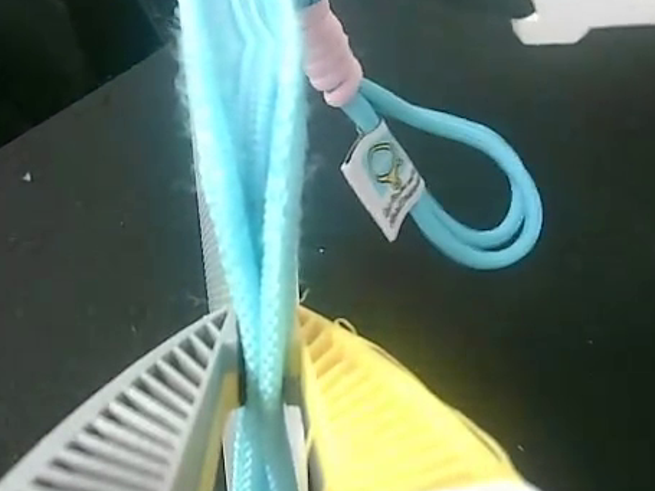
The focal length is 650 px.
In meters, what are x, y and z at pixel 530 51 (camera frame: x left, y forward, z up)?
(-0.122, 0.392, 0.117)

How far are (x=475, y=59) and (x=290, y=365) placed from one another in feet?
1.072

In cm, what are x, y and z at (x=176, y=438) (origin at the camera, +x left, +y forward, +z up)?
(2.1, 9.1, -2.6)

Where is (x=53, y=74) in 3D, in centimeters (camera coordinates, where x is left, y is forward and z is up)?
(30.8, 72.1, 19.3)

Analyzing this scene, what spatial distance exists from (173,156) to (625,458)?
310 mm

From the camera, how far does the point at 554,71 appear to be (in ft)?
1.238

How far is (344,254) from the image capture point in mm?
345

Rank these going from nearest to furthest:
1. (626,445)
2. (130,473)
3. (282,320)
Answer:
(130,473)
(282,320)
(626,445)

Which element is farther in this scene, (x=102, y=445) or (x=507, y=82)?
(x=507, y=82)

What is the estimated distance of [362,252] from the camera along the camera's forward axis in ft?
1.124

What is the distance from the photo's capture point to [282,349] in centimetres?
12.1

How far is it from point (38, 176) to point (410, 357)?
0.306m

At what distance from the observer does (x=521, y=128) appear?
36.0cm

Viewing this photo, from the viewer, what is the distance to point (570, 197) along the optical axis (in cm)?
32.7

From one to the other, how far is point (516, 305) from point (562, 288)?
2.2 centimetres

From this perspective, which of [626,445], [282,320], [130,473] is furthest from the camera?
[626,445]

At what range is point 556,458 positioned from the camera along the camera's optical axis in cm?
26.3

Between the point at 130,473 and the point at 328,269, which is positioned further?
the point at 328,269

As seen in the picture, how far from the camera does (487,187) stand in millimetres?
342

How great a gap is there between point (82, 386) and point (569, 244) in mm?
256

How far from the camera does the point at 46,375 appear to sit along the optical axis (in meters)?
0.360

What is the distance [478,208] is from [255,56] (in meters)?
0.221

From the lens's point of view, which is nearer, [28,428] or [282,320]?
[282,320]
